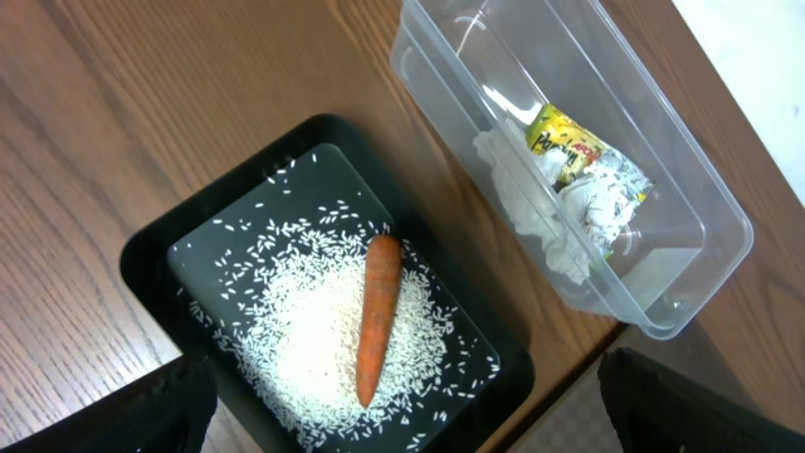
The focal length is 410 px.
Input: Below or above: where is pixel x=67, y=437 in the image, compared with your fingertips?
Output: below
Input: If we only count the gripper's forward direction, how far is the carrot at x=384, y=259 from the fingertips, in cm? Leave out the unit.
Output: 19.9
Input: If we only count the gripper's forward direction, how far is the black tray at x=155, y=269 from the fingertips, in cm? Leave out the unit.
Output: 18.1
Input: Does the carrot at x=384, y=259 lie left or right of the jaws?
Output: left
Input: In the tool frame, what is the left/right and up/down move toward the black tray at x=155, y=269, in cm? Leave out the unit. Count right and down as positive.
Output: -18.2, 8.6
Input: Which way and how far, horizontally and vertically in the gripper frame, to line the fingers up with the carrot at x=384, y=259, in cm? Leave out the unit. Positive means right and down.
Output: -1.6, 8.7
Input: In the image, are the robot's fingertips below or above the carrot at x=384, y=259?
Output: below
